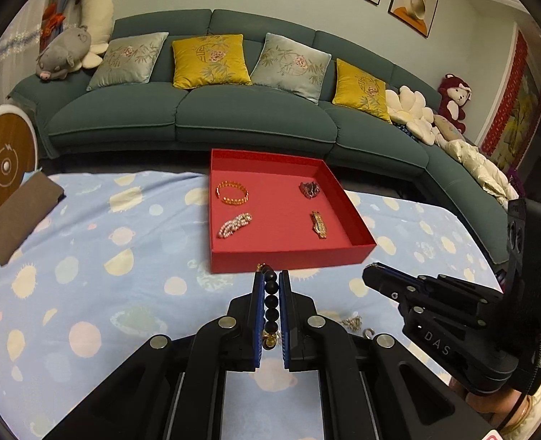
the spot at 87,189 vs the spot at 211,283 farther: The spot at 87,189
estimated 3D distance, the spot at 87,189 to the spot at 447,320: 51.5 cm
the red tray @ 290,259-the spot at 463,258 closer to camera: The red tray @ 290,259
the spot at 447,320 depth value: 9.1 cm
the spot at 386,203 z-depth: 49.8 cm
depth at the spot at 238,74: 99.1 cm
the spot at 463,258 / the red tray @ 290,259 distance: 51.6 cm
